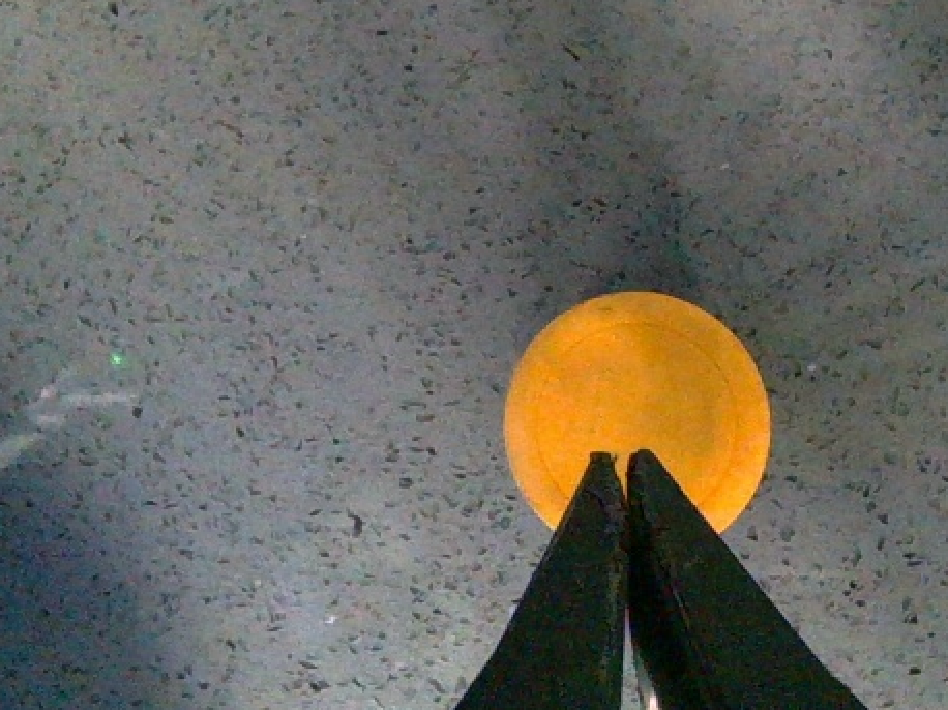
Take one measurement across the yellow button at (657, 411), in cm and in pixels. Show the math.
Real size ~ 3.7 cm
Endpoints: (506, 407), (768, 414)
Size in pixels = sqrt((768 - 506)**2 + (414 - 407)**2) = 262 px
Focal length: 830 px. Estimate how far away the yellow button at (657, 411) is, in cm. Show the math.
Distance from the camera = focal length * real size / size in pixels = 830 * 3.7 / 262 = 11.7 cm
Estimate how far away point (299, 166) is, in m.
0.20
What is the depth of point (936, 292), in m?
0.19
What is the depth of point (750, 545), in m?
0.18
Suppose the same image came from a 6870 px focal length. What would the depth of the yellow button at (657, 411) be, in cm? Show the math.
Distance from the camera = focal length * real size / size in pixels = 6870 * 3.7 / 262 = 97.0 cm
